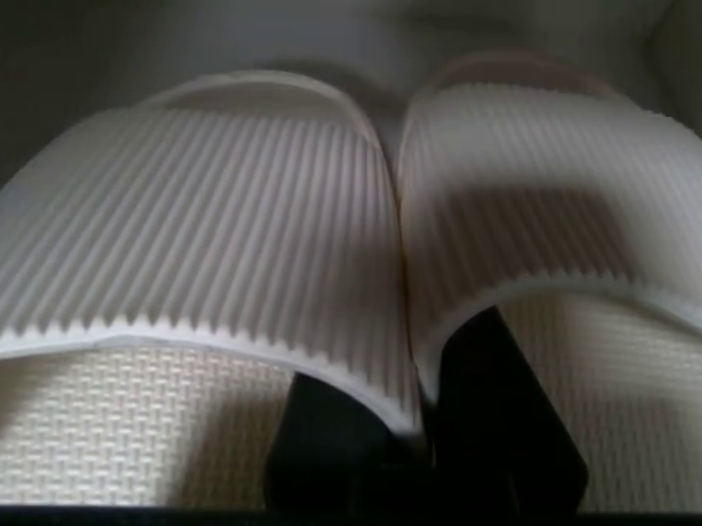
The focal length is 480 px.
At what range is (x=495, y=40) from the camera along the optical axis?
7.67 inches

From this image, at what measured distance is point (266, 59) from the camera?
0.187 metres

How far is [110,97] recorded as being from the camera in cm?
17.3

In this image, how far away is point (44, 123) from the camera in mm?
164

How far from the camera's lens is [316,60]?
188 mm

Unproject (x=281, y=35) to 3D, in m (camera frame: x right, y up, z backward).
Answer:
(-0.028, 0.091, -0.189)

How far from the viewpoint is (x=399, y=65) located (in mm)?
189

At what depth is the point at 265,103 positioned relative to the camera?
15.2cm

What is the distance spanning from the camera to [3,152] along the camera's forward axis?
0.156 meters

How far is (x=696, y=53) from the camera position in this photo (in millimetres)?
170
